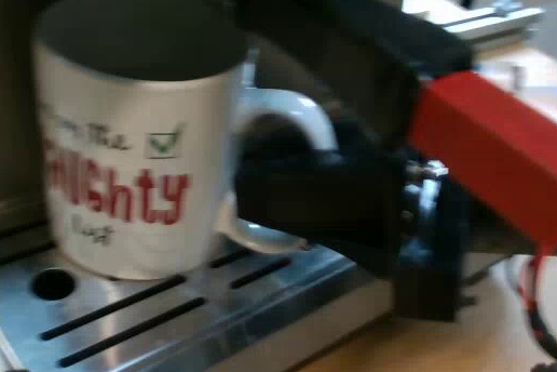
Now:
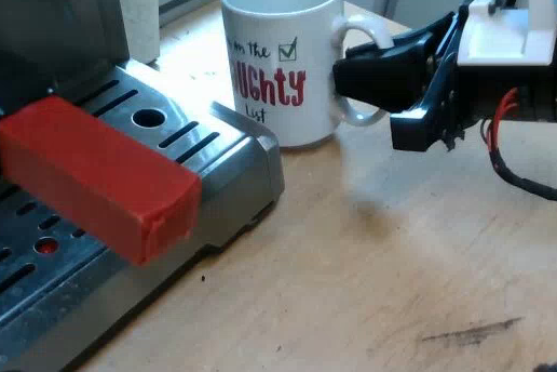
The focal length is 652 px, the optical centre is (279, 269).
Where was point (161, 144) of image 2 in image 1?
hidden
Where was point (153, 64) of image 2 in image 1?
hidden
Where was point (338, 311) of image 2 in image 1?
out of view
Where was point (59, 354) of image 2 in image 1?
[299, 345]
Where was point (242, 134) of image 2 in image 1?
hidden
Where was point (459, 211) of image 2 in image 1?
out of view
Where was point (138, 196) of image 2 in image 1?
out of view
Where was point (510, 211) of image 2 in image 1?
out of view
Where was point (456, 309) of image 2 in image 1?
out of view
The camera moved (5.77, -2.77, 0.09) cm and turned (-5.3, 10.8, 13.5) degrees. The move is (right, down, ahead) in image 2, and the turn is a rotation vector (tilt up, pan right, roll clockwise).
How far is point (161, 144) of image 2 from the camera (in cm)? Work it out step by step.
In image 1: hidden, so can't triangulate
Depth ≈ 37.6 cm
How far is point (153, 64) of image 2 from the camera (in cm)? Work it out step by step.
In image 1: hidden, so can't triangulate
Depth ≈ 53.8 cm
